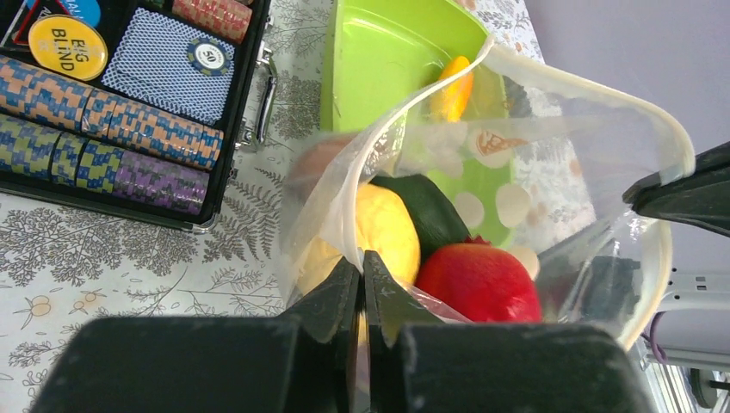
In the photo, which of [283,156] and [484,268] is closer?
[484,268]

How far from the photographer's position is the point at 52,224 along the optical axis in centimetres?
29.1

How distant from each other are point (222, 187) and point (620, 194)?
29.5cm

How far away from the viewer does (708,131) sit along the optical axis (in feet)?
2.126

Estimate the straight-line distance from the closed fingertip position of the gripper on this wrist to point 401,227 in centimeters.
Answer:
4.8

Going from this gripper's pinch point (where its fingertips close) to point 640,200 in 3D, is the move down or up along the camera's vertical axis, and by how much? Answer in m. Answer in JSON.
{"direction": "up", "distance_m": 0.023}

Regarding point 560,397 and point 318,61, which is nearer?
point 560,397

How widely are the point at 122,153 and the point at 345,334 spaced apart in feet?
0.970

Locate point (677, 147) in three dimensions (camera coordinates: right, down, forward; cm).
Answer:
(13.3, -2.7, 15.7)

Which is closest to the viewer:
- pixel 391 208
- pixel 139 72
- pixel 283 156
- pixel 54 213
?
pixel 391 208

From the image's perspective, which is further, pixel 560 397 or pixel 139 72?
pixel 139 72

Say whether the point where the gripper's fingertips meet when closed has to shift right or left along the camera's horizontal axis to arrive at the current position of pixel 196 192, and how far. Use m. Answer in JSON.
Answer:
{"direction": "left", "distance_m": 0.142}

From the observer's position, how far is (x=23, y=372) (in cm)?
26.7

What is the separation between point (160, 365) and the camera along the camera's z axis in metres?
0.031

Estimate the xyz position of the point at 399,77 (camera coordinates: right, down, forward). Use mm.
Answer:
(48, -193, 538)

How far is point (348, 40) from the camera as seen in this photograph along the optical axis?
497mm

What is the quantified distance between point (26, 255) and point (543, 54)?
945mm

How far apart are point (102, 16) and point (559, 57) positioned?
834 mm

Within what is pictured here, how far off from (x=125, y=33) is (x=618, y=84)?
83.4 cm

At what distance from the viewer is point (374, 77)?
1.674 feet

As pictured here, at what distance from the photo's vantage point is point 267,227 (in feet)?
1.272

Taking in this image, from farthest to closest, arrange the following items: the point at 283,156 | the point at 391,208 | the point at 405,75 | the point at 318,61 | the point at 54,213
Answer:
the point at 405,75
the point at 318,61
the point at 283,156
the point at 54,213
the point at 391,208

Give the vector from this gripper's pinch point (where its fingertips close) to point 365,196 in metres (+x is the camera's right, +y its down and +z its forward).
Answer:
(0.001, -0.026, 0.039)

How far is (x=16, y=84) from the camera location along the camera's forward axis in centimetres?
26.0

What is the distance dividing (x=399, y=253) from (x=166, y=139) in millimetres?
236

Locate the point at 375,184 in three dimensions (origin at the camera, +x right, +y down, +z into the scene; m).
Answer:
(0.005, -0.015, 0.210)

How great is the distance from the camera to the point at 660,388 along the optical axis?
78.1 cm
